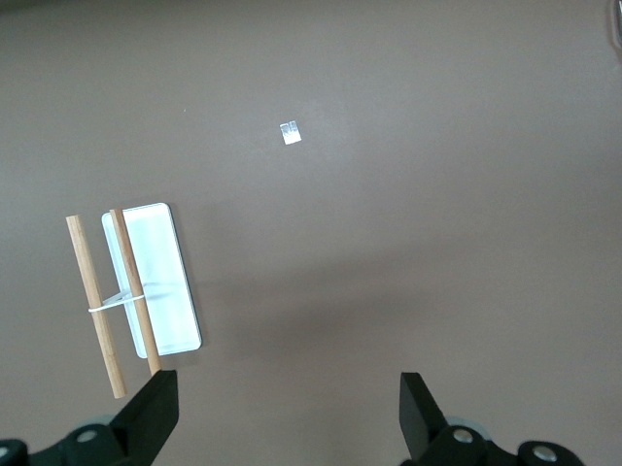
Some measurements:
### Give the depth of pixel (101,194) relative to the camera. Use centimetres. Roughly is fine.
58 cm.

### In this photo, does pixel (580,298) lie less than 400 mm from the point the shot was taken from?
No.

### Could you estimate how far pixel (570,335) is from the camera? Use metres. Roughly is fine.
0.59 m.

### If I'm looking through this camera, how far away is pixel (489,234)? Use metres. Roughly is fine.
0.58 m.

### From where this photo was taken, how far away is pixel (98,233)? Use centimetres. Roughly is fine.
59 cm.

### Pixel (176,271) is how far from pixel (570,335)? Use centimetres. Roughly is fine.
63 cm.

